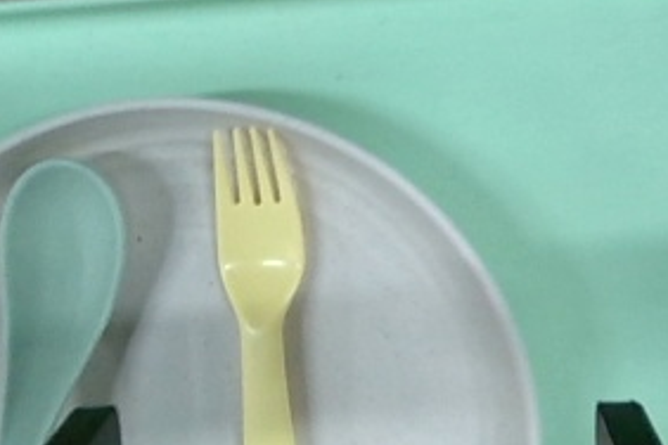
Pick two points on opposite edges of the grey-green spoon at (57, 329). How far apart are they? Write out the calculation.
Real size ≈ 2.8 cm
Opposite edges: (4, 328), (103, 331)
Size in pixels = √((103 − 4)² + (331 − 328)²) = 99 px
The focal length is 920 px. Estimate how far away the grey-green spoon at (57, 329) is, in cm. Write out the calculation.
Distance = focal length × real size ÷ size in pixels = 920 × 2.8 ÷ 99 = 26.0 cm
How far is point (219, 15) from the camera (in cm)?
27.4
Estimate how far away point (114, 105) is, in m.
0.263
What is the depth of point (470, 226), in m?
0.274
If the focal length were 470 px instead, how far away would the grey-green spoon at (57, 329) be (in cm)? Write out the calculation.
Distance = focal length × real size ÷ size in pixels = 470 × 2.8 ÷ 99 = 13.3 cm
